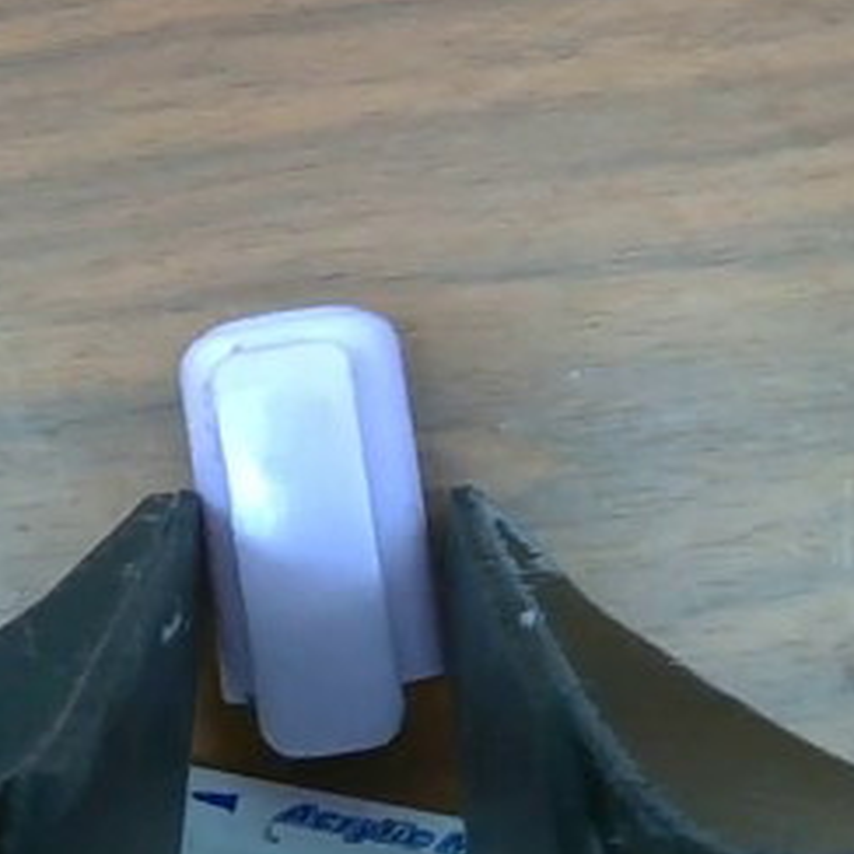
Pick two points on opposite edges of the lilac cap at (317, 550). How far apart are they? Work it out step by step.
Real span ≈ 4.5 cm
Edge pixels: (285, 314), (346, 755)
Apparent span = √((346 − 285)² + (755 − 314)²) = 445 px
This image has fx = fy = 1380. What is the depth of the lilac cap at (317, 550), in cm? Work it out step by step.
Distance from the camera = focal length × real span ÷ apparent span = 1380 × 4.5 ÷ 445 = 14.0 cm
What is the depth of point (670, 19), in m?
0.159
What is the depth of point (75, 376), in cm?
15.6
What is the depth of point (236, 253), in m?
0.157
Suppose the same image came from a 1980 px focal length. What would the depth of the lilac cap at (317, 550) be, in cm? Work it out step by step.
Distance from the camera = focal length × real span ÷ apparent span = 1980 × 4.5 ÷ 445 = 20.0 cm
